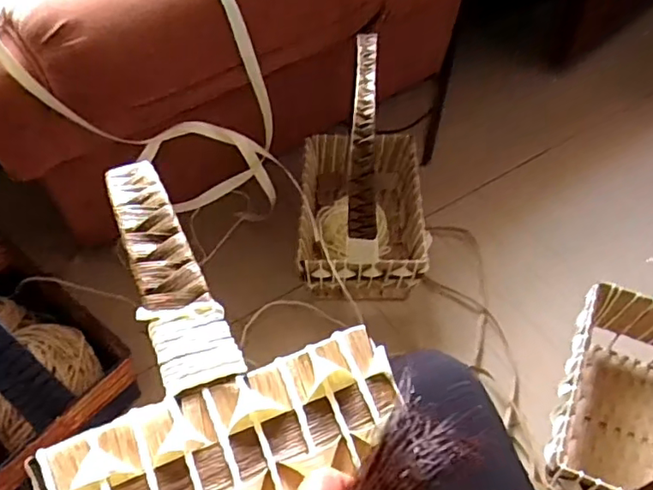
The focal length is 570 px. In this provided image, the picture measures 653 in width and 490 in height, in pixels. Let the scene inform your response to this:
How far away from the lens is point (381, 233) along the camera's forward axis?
1159mm

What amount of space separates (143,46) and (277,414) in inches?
26.70

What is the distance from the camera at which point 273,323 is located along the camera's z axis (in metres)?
1.090

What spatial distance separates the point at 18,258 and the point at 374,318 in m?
0.691

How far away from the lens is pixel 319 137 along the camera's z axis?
126.0 cm

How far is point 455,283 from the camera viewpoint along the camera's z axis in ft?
4.108

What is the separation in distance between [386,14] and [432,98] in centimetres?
42.5

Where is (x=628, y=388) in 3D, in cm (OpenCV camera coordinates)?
(54.6, 26.0, 103.9)

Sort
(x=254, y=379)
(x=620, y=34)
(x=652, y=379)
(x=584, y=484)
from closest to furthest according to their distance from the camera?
(x=254, y=379) < (x=584, y=484) < (x=652, y=379) < (x=620, y=34)

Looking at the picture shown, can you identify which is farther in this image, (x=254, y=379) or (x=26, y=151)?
(x=26, y=151)

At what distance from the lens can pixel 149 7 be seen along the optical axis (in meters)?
0.828

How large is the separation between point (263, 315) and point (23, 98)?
0.537m

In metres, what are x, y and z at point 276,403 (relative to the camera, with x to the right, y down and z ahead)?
(-0.031, 0.098, 0.354)

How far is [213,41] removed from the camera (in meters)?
0.897

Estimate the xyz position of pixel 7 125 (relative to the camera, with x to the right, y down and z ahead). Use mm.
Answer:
(-462, -173, 832)

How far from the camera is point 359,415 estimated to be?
357 millimetres

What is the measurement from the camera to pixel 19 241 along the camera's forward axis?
1.274 m

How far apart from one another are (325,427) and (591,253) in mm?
947

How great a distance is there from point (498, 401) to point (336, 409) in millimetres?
712

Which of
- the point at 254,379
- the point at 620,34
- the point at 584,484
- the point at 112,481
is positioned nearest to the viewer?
the point at 112,481

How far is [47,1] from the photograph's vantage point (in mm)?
820

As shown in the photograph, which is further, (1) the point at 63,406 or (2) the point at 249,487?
(1) the point at 63,406

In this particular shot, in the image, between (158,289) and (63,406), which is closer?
(158,289)
